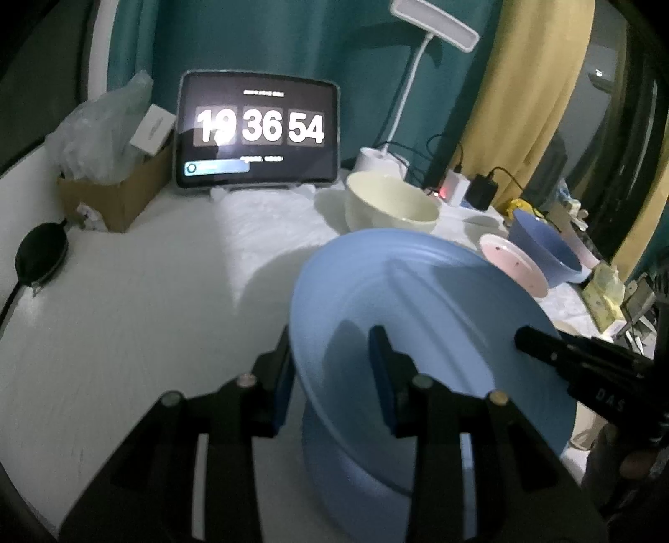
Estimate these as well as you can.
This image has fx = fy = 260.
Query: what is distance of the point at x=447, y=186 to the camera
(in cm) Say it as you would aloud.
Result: forty-two centimetres
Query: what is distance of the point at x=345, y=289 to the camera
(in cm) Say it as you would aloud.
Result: sixteen centimetres
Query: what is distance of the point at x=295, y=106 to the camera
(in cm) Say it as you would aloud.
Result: thirty-two centimetres
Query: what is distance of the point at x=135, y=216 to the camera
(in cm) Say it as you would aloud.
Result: twenty-four centimetres
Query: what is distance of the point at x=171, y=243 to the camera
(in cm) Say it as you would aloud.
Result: twenty-three centimetres
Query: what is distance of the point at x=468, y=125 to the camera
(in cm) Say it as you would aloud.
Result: thirty-nine centimetres
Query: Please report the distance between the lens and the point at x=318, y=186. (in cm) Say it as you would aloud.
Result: thirty-eight centimetres
